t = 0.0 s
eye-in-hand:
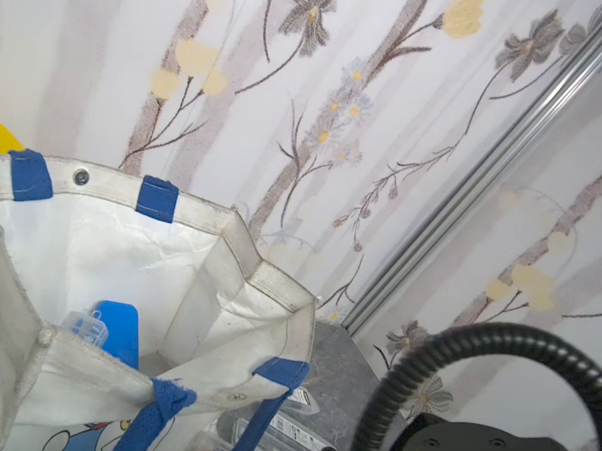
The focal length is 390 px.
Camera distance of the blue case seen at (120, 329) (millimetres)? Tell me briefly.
Depth: 366 mm.
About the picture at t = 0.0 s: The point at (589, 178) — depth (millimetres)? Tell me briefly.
It's about 785 mm away.
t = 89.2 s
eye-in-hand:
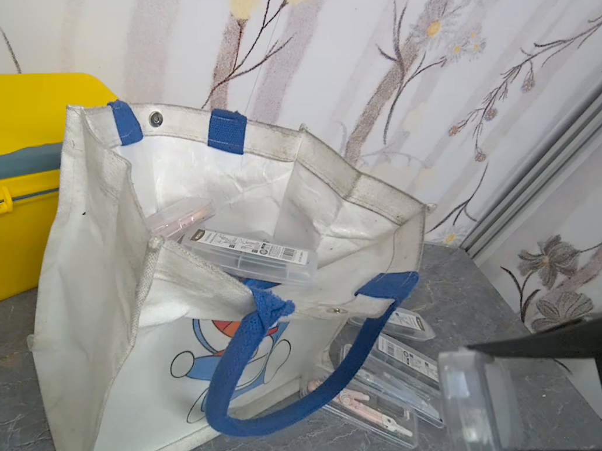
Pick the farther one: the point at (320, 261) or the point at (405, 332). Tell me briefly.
It would be the point at (405, 332).
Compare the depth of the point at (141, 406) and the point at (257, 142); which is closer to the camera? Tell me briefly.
Going with the point at (141, 406).
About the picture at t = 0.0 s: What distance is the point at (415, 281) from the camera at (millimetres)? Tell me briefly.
About 923 mm.
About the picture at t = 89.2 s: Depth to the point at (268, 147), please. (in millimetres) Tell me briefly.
It's 390 mm away.
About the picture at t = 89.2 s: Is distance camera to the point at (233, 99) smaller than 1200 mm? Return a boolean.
true
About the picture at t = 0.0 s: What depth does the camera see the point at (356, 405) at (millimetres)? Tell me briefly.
The point at (356, 405) sits about 705 mm away.
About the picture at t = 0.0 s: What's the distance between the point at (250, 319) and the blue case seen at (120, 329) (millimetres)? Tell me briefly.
approx 135 mm
